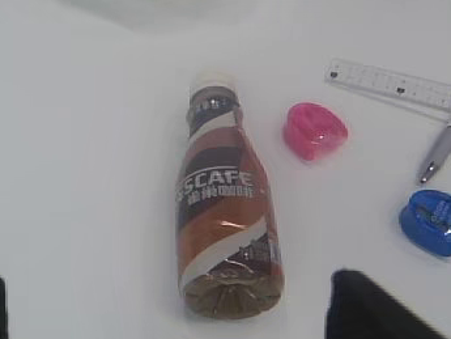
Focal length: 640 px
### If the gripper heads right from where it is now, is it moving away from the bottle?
Nope

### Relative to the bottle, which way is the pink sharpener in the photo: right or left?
Right

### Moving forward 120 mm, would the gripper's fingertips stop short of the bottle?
Yep

